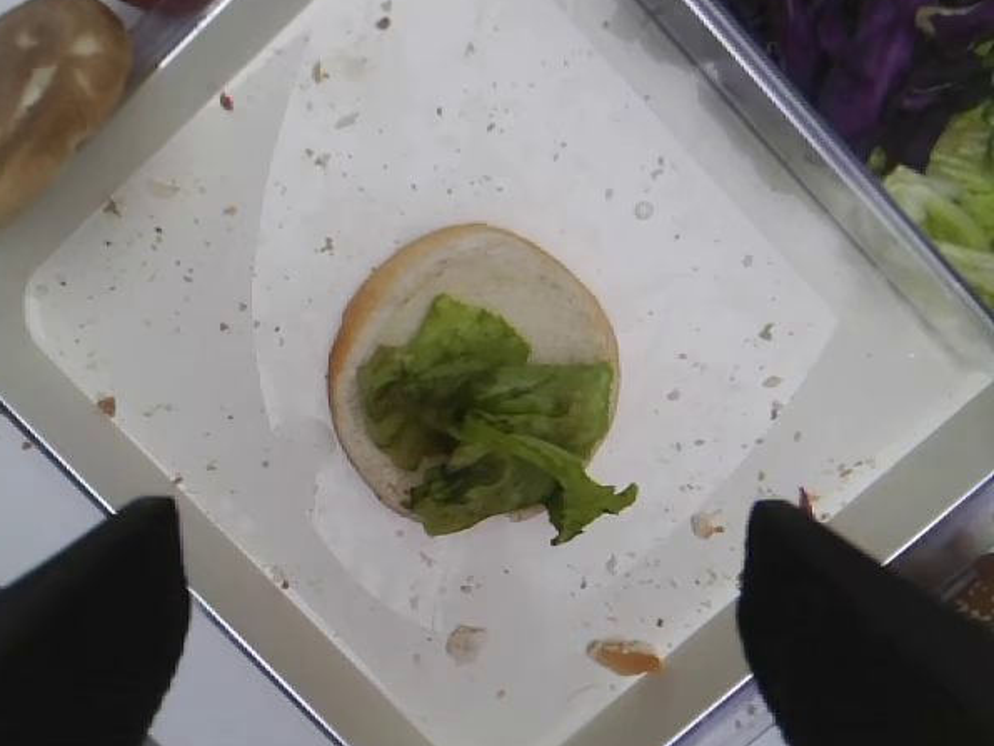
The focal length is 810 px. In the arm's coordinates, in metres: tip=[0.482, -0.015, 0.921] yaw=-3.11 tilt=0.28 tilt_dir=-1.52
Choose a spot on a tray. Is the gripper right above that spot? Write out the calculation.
Tray: at (77, 446)
Going straight down, the gripper lands at: (462, 416)
Gap right in the picture ≈ -0.117 m
Gap up in the picture ≈ -0.013 m
Picture right, in the arm's axes = (cos(yaw), sin(yaw)) = (cos(-3.11), sin(-3.11)) = (-1.000, -0.032)
Picture up, in the arm's axes = (-sin(yaw), cos(yaw)) = (0.032, -1.000)
Move = gap right * picture right + gap up * picture up = -0.117 * (-1.000, -0.032) + (-0.013) * (0.032, -1.000) = (0.117, 0.017) m
Target = tip + move = (0.482, -0.015) + (0.117, 0.017) = (0.599, 0.002) m
Length of the move = sqrt(0.117^2 + 0.017^2) = 0.118 m
Lined up (within 0.02 m)? 0.118 >= 0.02, so no
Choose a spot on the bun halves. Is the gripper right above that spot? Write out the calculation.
Bun halves: at (502, 287)
Going straight down, the gripper lands at: (462, 416)
Gap right in the picture ≈ 0.011 m
Gap up in the picture ≈ 0.037 m
Picture right, in the arm's axes = (cos(yaw), sin(yaw)) = (cos(-3.11), sin(-3.11)) = (-1.000, -0.032)
Picture up, in the arm's axes = (-sin(yaw), cos(yaw)) = (0.032, -1.000)
Move = gap right * picture right + gap up * picture up = 0.011 * (-1.000, -0.032) + 0.037 * (0.032, -1.000) = (-0.010, -0.037) m
Target = tip + move = (0.482, -0.015) + (-0.010, -0.037) = (0.472, -0.052) m
Length of the move = sqrt((-0.010)^2 + (-0.037)^2) = 0.038 m
Lined up (within 0.02 m)? 0.038 >= 0.02, so no
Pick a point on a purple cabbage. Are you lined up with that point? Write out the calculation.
Purple cabbage: at (861, 37)
Going straight down, the gripper lands at: (462, 416)
Gap right in the picture ≈ 0.112 m
Gap up in the picture ≈ 0.109 m
Picture right, in the arm's axes = (cos(yaw), sin(yaw)) = (cos(-3.11), sin(-3.11)) = (-1.000, -0.032)
Picture up, in the arm's axes = (-sin(yaw), cos(yaw)) = (0.032, -1.000)
Move = gap right * picture right + gap up * picture up = 0.112 * (-1.000, -0.032) + 0.109 * (0.032, -1.000) = (-0.109, -0.113) m
Target = tip + move = (0.482, -0.015) + (-0.109, -0.113) = (0.373, -0.128) m
Length of the move = sqrt((-0.109)^2 + (-0.113)^2) = 0.157 m
Lined up (within 0.02 m)? 0.157 >= 0.02, so no
